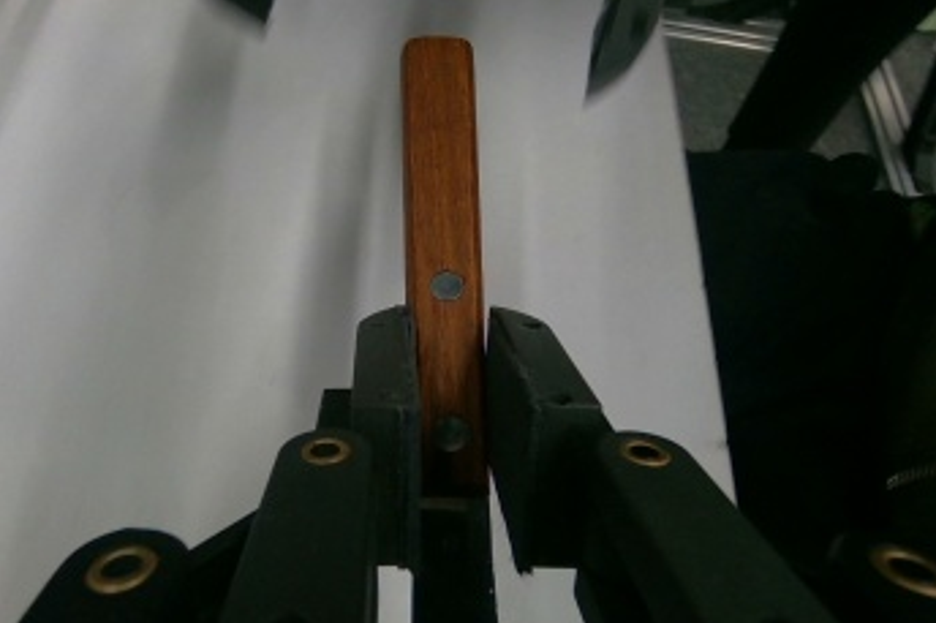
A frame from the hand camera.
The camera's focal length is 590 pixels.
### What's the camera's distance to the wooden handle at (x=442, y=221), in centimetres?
9.7 cm

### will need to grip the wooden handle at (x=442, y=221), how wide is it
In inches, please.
0.5 in

